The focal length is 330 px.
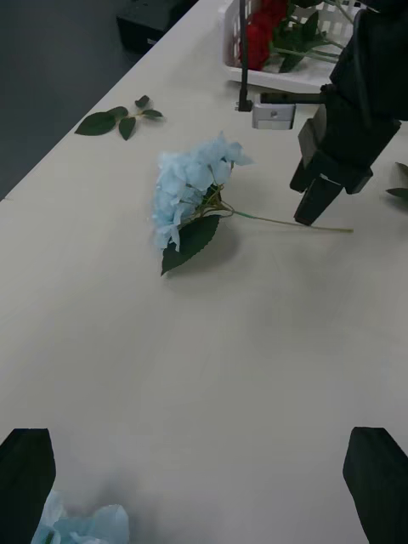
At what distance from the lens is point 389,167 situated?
54.8 cm

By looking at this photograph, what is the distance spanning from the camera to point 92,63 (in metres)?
2.13

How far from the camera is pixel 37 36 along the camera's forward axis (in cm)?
230.8

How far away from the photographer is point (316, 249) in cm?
46.5

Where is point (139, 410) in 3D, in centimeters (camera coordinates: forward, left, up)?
(36.1, 6.8, -15.1)

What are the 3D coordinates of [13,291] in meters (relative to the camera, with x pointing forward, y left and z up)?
(0.438, 0.250, -0.026)

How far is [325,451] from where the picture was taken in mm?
338

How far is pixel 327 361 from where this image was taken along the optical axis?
1.263 ft

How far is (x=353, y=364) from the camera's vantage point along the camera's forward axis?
0.38 meters

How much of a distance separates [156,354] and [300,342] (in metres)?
0.17

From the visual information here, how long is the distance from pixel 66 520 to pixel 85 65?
249.4cm

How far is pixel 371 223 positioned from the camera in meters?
0.49

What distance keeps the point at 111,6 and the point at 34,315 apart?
3.02 meters

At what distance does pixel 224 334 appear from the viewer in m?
0.40

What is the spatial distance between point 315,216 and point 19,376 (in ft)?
1.26

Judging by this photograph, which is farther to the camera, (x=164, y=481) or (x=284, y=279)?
(x=284, y=279)

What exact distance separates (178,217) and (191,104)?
1.123 feet

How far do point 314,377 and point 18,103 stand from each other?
225.8 cm

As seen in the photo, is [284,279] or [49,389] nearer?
[49,389]

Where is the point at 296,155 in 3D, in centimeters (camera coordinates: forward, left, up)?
(56.2, -15.9, 19.7)

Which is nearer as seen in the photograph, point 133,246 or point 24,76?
point 133,246

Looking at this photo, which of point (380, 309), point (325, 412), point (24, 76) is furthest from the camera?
point (24, 76)

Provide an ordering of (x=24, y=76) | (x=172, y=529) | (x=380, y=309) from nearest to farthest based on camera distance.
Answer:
(x=172, y=529)
(x=380, y=309)
(x=24, y=76)
